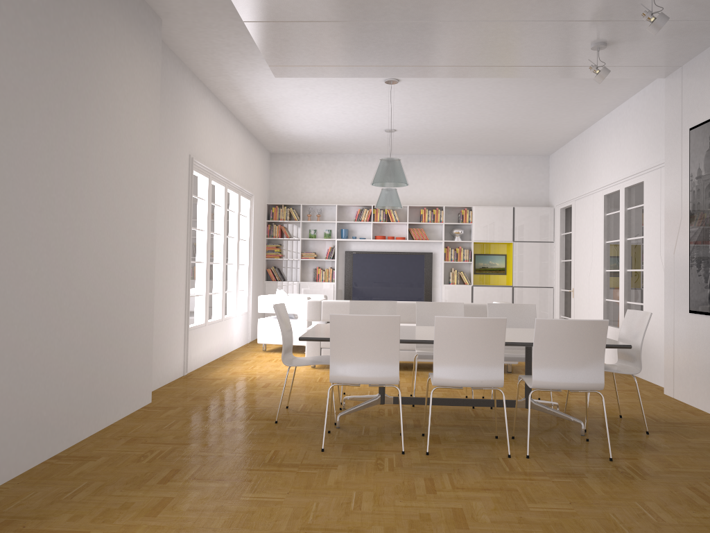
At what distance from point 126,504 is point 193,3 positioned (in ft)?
13.3

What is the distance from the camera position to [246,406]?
5467 mm

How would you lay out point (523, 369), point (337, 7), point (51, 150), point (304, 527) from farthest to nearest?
1. point (523, 369)
2. point (337, 7)
3. point (51, 150)
4. point (304, 527)

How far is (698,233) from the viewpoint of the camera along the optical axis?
573 centimetres

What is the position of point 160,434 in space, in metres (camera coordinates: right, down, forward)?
(-1.42, 1.32, 4.47)

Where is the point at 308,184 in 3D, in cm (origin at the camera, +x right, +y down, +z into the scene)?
(-91, -135, 1195)

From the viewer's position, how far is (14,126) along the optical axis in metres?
3.46

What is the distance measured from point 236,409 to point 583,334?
9.68 ft

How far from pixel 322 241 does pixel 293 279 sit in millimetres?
912

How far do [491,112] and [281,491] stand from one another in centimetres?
668

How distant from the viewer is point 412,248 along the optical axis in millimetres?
11722

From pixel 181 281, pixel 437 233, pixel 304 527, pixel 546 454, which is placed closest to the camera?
pixel 304 527

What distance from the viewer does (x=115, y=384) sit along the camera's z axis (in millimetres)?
4810

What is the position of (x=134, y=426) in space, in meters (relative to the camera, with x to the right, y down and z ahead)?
(-1.69, 1.32, 4.70)

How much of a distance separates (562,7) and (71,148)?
3809 mm

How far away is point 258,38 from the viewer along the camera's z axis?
5.61m

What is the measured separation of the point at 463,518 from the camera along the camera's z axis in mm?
3035

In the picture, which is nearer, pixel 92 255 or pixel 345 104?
pixel 92 255

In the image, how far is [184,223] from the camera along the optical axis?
6.95 m

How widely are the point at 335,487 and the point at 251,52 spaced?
468cm

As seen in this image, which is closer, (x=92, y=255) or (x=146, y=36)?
(x=92, y=255)

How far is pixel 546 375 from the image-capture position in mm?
4090

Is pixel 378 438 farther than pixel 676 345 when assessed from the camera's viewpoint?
No
